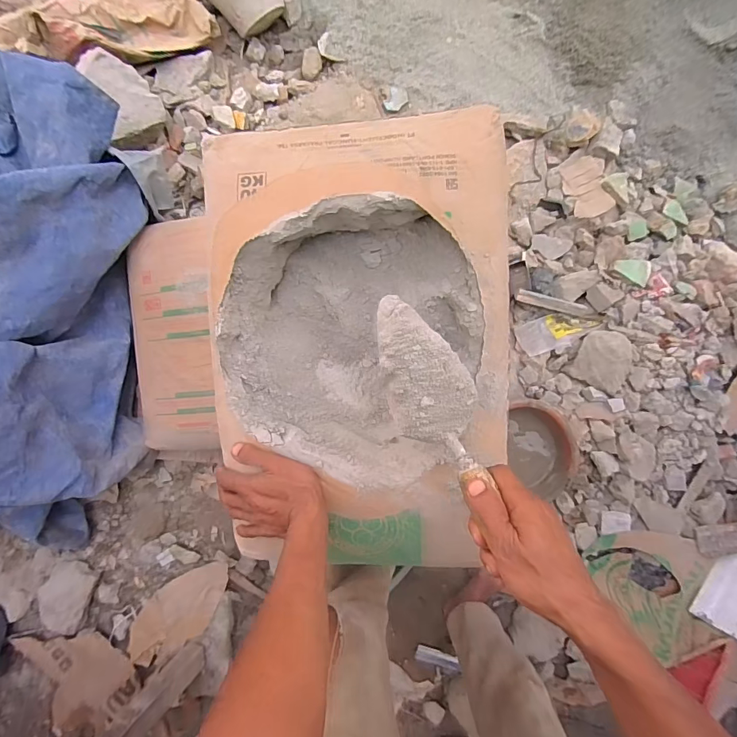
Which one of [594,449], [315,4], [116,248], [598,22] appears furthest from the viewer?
[315,4]

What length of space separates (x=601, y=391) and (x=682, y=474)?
0.307 meters

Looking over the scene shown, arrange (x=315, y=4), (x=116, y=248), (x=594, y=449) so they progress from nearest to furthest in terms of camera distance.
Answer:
1. (x=116, y=248)
2. (x=594, y=449)
3. (x=315, y=4)

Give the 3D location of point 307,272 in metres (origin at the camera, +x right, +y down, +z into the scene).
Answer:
(-0.082, -0.130, 0.553)

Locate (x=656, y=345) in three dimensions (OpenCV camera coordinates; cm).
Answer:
(77.0, -6.1, 108.7)

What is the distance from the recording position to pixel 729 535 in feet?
3.511

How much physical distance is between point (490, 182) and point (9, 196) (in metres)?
0.865

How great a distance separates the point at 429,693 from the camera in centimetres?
121.0

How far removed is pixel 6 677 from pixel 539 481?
1690mm

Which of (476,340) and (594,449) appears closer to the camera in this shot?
(476,340)

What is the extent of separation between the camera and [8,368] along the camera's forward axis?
2.669 feet

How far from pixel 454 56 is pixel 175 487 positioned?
5.217 feet

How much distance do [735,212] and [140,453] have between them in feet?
6.002

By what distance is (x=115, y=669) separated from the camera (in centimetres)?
121.3

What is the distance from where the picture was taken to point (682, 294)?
44.02 inches

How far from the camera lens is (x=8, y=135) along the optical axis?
959mm

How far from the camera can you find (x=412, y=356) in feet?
1.287

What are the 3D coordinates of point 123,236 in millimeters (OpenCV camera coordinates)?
(-576, -310, 957)

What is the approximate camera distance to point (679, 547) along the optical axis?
42.26 inches

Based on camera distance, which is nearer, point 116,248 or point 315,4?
point 116,248

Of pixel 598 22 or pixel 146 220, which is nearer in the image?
pixel 146 220

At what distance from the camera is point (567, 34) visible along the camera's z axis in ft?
4.083

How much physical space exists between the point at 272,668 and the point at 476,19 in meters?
1.741
